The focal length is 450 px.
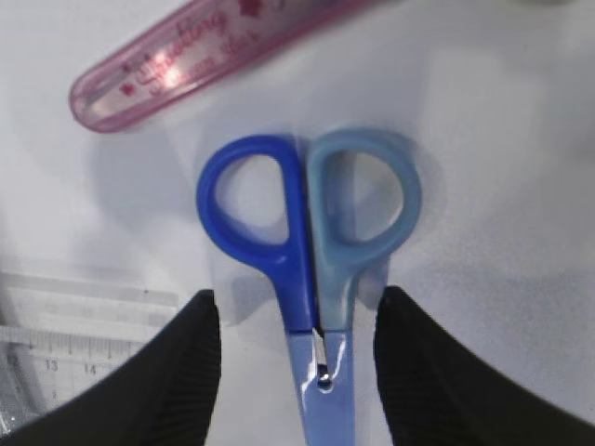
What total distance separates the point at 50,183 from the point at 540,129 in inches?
4.64

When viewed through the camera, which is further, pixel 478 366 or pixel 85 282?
pixel 85 282

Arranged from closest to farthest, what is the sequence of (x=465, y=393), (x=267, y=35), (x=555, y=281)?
(x=465, y=393)
(x=267, y=35)
(x=555, y=281)

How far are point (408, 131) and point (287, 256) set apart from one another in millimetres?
43

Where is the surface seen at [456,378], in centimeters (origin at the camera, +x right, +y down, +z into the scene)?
(2.6, 2.9, 7.7)

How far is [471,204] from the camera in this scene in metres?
0.113

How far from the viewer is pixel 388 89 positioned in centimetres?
10.2

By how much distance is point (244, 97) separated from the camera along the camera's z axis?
10.4 centimetres

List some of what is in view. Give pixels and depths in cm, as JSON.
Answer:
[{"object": "pink scissors case", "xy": [201, 60], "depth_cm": 9.6}, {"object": "ruler", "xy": [56, 354], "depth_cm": 11.9}]

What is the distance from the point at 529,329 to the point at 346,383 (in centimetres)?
5.4

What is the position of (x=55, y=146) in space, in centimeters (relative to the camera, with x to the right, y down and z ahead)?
(-5.9, -1.4, 11.0)

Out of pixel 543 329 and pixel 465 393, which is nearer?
pixel 465 393

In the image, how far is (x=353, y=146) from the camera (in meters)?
0.103

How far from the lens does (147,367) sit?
0.080 meters

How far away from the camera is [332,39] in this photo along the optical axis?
0.322 feet

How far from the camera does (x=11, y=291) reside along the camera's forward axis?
12.8cm

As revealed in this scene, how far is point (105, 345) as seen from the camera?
0.389ft

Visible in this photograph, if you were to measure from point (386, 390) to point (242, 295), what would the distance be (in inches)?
1.78
